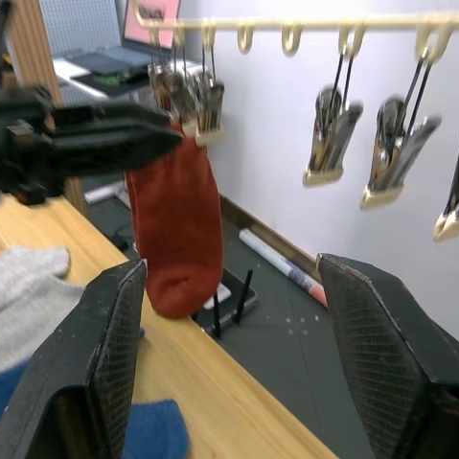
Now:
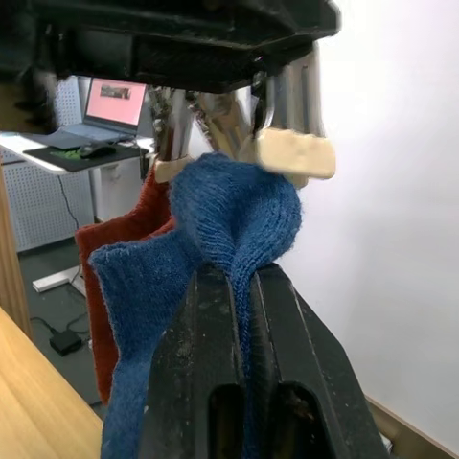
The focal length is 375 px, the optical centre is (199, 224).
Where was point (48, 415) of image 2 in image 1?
[104, 261]
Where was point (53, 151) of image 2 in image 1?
[95, 77]
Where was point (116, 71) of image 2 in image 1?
moved
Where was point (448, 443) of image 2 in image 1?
hidden
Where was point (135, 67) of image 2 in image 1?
moved
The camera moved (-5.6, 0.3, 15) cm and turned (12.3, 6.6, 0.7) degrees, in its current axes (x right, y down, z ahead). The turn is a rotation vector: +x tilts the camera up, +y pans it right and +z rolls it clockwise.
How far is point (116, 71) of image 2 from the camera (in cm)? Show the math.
Match in image 1: it moved, so can't triangulate
Depth by eye ≈ 9.0 cm
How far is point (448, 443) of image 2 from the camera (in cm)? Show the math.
Match in image 1: hidden, so can't triangulate
Depth by eye ≈ 81.0 cm
